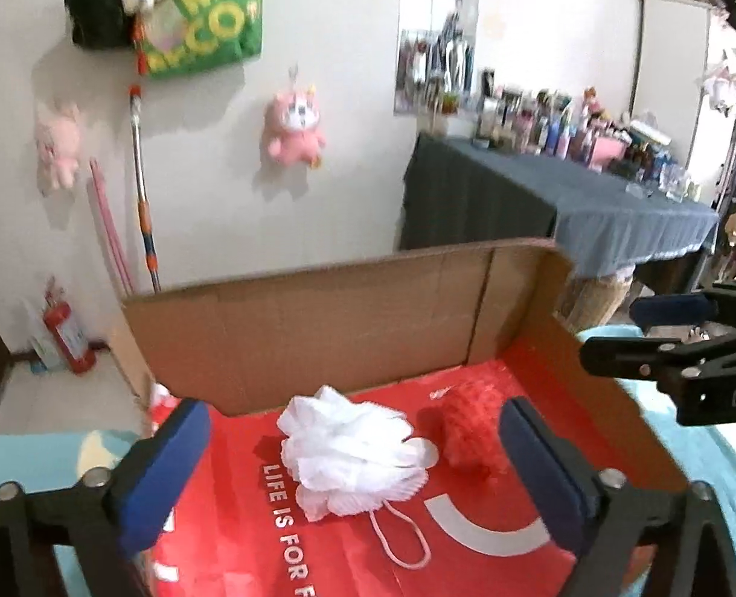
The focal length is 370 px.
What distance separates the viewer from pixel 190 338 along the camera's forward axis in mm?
239

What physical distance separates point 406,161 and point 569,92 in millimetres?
835

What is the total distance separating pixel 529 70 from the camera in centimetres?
114.2

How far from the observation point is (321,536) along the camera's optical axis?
22.1cm

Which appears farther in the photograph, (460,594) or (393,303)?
(393,303)

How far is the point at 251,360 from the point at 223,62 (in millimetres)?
857

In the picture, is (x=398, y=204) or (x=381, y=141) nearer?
(x=381, y=141)

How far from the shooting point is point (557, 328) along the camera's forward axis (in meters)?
0.317

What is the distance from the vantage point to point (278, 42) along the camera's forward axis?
87.5cm

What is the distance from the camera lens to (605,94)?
1283mm

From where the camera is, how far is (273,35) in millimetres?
857

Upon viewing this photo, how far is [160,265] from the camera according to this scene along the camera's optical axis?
115.6 centimetres

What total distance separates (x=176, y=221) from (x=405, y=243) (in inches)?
32.93

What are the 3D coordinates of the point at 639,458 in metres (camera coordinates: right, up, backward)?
(0.225, -0.131, -0.223)

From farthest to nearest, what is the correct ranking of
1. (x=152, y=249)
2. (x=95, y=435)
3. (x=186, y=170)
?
(x=186, y=170), (x=152, y=249), (x=95, y=435)

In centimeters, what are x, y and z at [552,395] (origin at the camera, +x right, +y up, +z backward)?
(17.9, -9.4, -31.9)

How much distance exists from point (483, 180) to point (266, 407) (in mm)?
815

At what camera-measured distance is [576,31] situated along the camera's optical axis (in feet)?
3.498

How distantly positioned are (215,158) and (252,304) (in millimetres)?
982

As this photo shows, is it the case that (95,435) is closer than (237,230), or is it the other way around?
(95,435)

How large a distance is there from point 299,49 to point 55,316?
124.2 cm

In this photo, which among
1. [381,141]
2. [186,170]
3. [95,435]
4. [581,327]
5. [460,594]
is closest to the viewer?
[460,594]

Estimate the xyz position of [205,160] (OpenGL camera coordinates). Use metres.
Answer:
(-0.502, 0.431, -1.016)
